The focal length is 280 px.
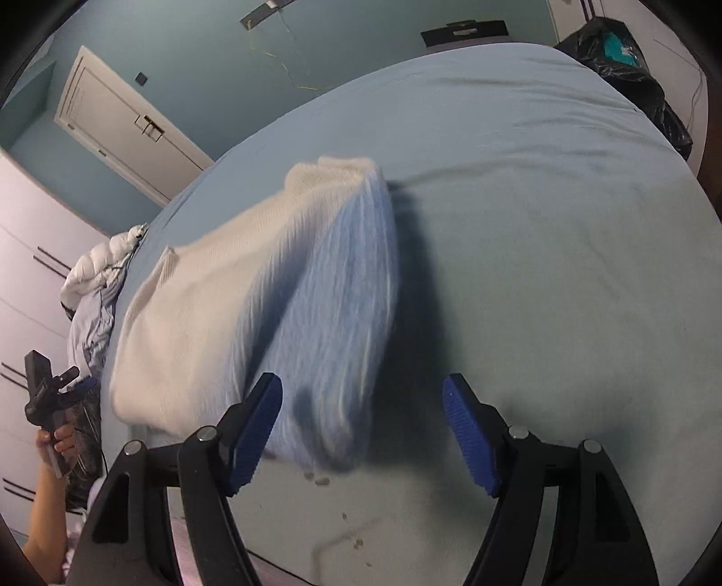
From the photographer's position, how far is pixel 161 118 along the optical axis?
1.248 m

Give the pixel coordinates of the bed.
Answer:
(564, 226)

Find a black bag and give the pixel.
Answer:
(632, 59)

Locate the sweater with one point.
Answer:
[271, 307]

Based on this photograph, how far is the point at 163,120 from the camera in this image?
1.267 meters

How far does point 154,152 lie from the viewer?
151.8 cm

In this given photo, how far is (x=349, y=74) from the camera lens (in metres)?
1.120

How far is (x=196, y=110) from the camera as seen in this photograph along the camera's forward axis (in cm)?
125.6

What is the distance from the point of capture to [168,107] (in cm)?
117.5

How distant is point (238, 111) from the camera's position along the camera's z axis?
1319 mm

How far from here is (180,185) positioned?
1.908m
